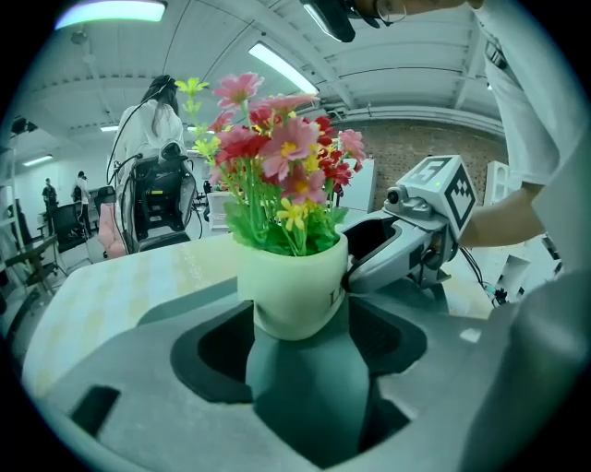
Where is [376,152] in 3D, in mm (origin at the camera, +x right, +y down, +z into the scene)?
(1549, -1626, 2338)

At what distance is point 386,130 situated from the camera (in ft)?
6.833

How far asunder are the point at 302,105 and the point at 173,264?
3394 mm

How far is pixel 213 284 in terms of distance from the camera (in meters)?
0.160

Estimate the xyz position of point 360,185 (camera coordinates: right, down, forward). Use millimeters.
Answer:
(1038, -807, 2151)

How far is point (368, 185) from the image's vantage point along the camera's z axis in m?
2.073

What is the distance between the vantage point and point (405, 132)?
1.875 meters

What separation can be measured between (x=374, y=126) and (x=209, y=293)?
345.0 cm

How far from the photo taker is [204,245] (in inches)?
11.25

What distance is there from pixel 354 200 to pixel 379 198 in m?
0.729

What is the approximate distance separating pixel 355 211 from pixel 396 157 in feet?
4.584

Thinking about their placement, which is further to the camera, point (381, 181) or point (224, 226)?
point (381, 181)

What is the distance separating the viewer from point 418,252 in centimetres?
10.5

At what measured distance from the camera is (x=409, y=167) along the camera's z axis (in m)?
2.035

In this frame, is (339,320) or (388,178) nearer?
(339,320)

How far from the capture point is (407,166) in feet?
6.727

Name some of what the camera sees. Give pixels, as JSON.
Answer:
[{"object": "person", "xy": [158, 120]}]
